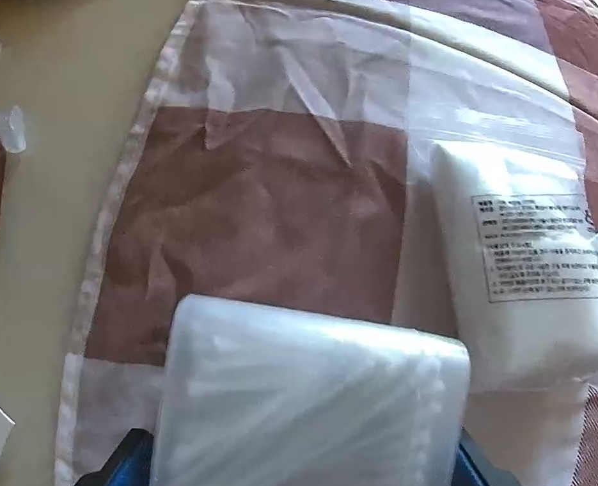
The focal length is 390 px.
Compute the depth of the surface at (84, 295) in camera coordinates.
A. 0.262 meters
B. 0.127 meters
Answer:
B.
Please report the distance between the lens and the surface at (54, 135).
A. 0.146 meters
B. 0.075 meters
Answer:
A.
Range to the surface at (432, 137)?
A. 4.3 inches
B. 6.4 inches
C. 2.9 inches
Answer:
B.
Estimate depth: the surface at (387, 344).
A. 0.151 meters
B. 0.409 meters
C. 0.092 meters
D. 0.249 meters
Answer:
C.
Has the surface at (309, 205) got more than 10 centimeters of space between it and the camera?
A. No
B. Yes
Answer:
B.
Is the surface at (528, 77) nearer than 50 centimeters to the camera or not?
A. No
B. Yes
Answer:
B.
